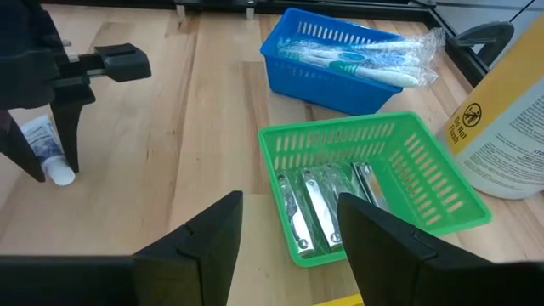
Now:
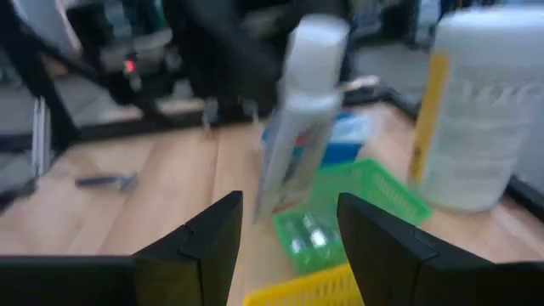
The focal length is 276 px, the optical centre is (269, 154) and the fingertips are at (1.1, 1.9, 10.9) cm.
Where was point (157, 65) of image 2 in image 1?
out of view
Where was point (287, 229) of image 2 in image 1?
[283, 190]
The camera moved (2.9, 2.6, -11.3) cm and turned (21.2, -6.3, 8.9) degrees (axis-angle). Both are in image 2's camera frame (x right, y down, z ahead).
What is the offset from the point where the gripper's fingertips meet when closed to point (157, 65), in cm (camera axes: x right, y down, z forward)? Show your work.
Match in image 1: out of view, so can't triangulate
Depth ≈ 15.8 cm
Right of the camera = (x - centre x) · depth / focal length = (157 - 269) · 15.8 / 276 = -6.4 cm
Down from the camera = (y - centre y) · depth / focal length = (65 - 154) · 15.8 / 276 = -5.1 cm
Offset = (right, down, depth) - fingertips = (-6.4, -5.1, 15.8) - (1.1, 1.9, 10.9) = (-7.5, -7.0, 4.9) cm
Would closing now pinch that exact spot? no
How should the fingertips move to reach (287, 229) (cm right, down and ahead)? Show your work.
Match in image 1: (283, 190)
Lens distortion: small
Corrected for the turn = (283, 190) rotated by (-21.2, 6.3, -8.9) degrees = (333, 300)
Disparity in y = 300 - 229 = 71 px
Pixels from centre = 300 - 154 = 146 px
Depth = (focal length · move down - pixels from centre · move ahead) / disparity = (276 · 2.6 - 146 · (-11.3)) / 71 = (717.6 - (-1649.8)) / 71 = 2367.4 / 71 = 33.3 cm
Right of the camera = (x - centre x) · depth / focal length = (287 - 269) · 33.3 / 276 = 2.2 cm
Down from the camera = (y - centre y) · depth / focal length = (229 - 154) · 33.3 / 276 = 9.0 cm
Offset = (right, down, depth) - fingertips = (2.2, 9.0, 33.3) - (1.1, 1.9, 10.9) = (1.1, 7.1, 22.4) cm
Would closing now pinch that exact spot? no
